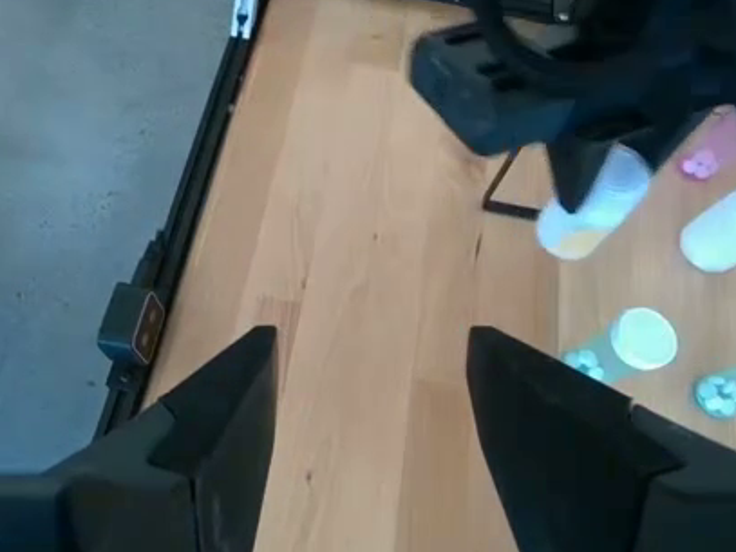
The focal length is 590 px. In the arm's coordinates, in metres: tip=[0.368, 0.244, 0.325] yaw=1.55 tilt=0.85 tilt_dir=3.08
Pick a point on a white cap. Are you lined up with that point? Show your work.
White cap: pixel (646, 344)
Where the gripper would land if it went straight down: (306, 508)
Gap right in the picture ≈ 0.139 m
Gap up in the picture ≈ 0.049 m
Picture right, in the arm's axes = (cos(yaw), sin(yaw)) = (cos(1.55), sin(1.55)) = (0.021, 1.000)
Picture up, in the arm's axes = (-sin(yaw), cos(yaw)) = (-1.000, 0.021)
Move = gap right * picture right + gap up * picture up = 0.139 * (0.021, 1.000) + 0.049 * (-1.000, 0.021) = (-0.046, 0.140) m
Target = tip + move = (0.368, 0.244) + (-0.046, 0.140) = (0.322, 0.384) m
Length of the move = sqrt((-0.046)^2 + 0.140^2) = 0.147 m
Lined up (within 0.02 m)? 0.147 >= 0.02, so no
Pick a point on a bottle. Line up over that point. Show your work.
Bottle: pixel (570, 234)
Where the gripper would land if it went straight down: (306, 508)
Gap right in the picture ≈ 0.125 m
Gap up in the picture ≈ 0.112 m
Picture right, in the arm's axes = (cos(yaw), sin(yaw)) = (cos(1.55), sin(1.55)) = (0.021, 1.000)
Picture up, in the arm's axes = (-sin(yaw), cos(yaw)) = (-1.000, 0.021)
Move = gap right * picture right + gap up * picture up = 0.125 * (0.021, 1.000) + 0.112 * (-1.000, 0.021) = (-0.109, 0.127) m
Target = tip + move = (0.368, 0.244) + (-0.109, 0.127) = (0.259, 0.371) m
Length of the move = sqrt((-0.109)^2 + 0.127^2) = 0.167 m
Already lined up (within 0.02 m)? 0.167 >= 0.02, so no
